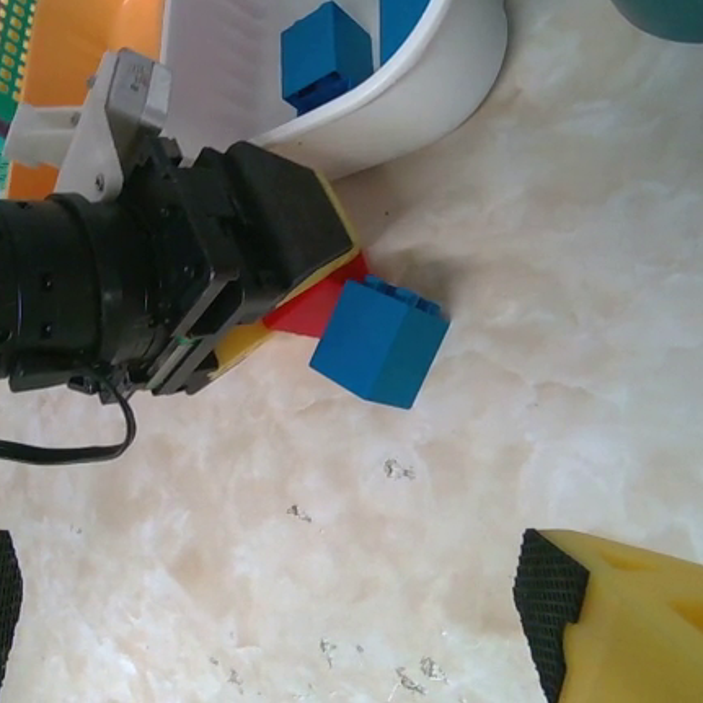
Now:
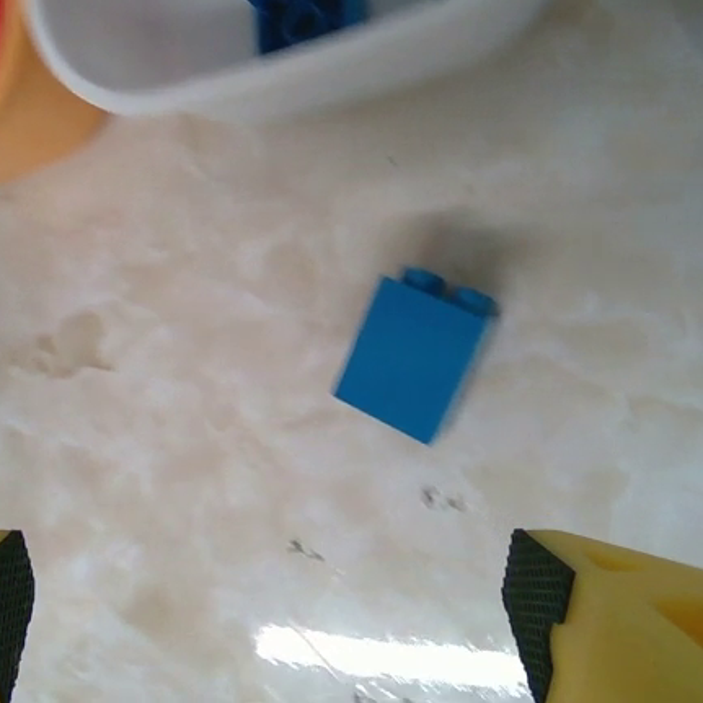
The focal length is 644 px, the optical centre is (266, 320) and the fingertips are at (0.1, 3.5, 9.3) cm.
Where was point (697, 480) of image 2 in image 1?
[583, 450]
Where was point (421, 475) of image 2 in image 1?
[386, 450]
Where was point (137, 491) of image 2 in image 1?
[194, 467]
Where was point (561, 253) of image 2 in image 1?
[493, 273]
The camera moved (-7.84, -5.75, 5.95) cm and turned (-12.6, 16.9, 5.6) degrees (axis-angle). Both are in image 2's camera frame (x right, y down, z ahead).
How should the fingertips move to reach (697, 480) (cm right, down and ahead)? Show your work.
In image 1: (583, 450)
Lens distortion: small
Corrected for the turn = (583, 450) rotated by (12.6, -16.9, -5.6) degrees = (372, 281)
Shift in x = 372 − 697 = -325 px
Pixels from centre = 372 − 266 = 106 px
Depth = (focal length × move right − pixels from centre × move ahead) ÷ shift = (644 × (-7.84) − 106 × 5.95) ÷ (-325) = (-5048.96 − 630.7) ÷ (-325) = -5679.66 ÷ (-325) = 17.5 cm
Right of the camera ≈ 11.9 cm
Down from the camera ≈ 4.4 cm
Offset = (right, down, depth) − fingertips = (11.9, 4.4, 17.5) − (0.1, 3.5, 9.3) = (11.8, 0.9, 8.2) cm
Would closing now pinch that exact spot? no
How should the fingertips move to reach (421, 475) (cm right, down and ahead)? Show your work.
In image 1: (386, 450)
Lens distortion: small
Corrected for the turn = (386, 450) rotated by (12.6, -16.9, -5.6) degrees = (198, 302)
Shift in x = 198 − 421 = -223 px
Pixels from centre = 198 − 266 = -68 px
Depth = (focal length × move right − pixels from centre × move ahead) ÷ shift = (644 × (-7.84) − (-68) × 5.95) ÷ (-223) = (-5048.96 − (-404.6)) ÷ (-223) = -4644.36 ÷ (-223) = 20.8 cm
Right of the camera = (x − centre x) × depth ÷ focal length = (421 − 266) × 20.8 ÷ 644 = 5.0 cm
Down from the camera = (y − centre y) × depth ÷ focal length = (475 − 320) × 20.8 ÷ 644 = 5.0 cm
Offset = (right, down, depth) − fingertips = (5.0, 5.0, 20.8) − (0.1, 3.5, 9.3) = (4.9, 1.5, 11.5) cm
Would closing now pinch that exact spot? no
